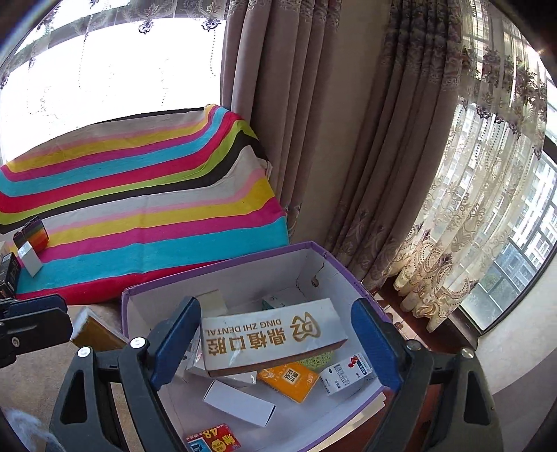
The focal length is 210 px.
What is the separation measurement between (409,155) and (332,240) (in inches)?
23.21

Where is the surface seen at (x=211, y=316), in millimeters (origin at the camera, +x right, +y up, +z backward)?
(-87, -104, -275)

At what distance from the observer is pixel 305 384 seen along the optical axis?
0.797 ft

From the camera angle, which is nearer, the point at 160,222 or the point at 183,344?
the point at 183,344

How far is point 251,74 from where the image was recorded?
0.393 meters

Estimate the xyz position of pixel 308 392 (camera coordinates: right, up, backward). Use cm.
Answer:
(4.6, -20.7, -23.7)

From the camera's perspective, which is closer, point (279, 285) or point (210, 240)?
point (210, 240)

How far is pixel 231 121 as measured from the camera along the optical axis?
1.459ft

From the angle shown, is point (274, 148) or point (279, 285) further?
point (274, 148)

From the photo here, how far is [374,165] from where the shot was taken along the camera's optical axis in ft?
2.507

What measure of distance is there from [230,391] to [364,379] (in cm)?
20.0

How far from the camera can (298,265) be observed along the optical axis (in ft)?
1.239

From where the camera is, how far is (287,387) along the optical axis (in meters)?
0.238

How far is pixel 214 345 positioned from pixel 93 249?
32.3 cm

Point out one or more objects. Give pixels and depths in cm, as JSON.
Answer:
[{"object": "striped cloth", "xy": [146, 209], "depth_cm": 36.5}]

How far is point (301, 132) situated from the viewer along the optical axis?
0.564 metres

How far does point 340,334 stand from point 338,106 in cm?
76.9

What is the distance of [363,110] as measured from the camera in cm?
69.1
